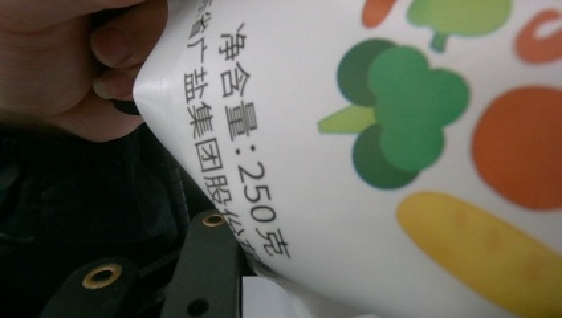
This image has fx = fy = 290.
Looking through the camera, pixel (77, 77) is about four inches away.
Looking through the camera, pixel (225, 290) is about three inches away.
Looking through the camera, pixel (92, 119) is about five inches away.
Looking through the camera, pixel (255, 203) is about three inches away.
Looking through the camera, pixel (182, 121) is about three inches away.
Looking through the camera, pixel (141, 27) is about four inches away.
